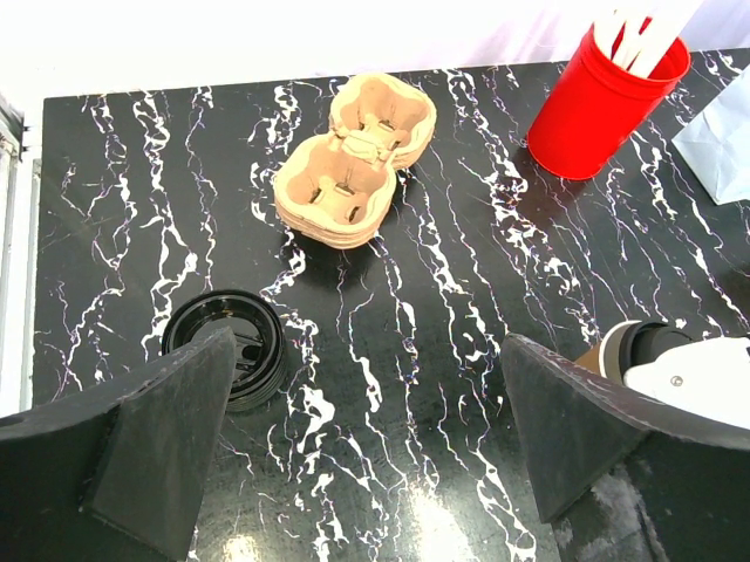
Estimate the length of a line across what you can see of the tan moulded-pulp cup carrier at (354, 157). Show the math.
Actual size ≈ 9.4 cm
Edge pixels: (317, 136), (395, 182)
Apparent size = √((395 - 317)² + (182 - 136)²) = 91 px
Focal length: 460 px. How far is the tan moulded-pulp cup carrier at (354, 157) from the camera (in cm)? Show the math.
Distance = focal length × actual size / apparent size = 460 × 9.4 / 91 = 47.5 cm
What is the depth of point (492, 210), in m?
0.536
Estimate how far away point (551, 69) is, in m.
0.659
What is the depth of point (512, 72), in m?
0.645
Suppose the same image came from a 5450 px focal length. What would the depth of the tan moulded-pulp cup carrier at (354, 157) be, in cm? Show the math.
Distance = focal length × actual size / apparent size = 5450 × 9.4 / 91 = 563.0 cm
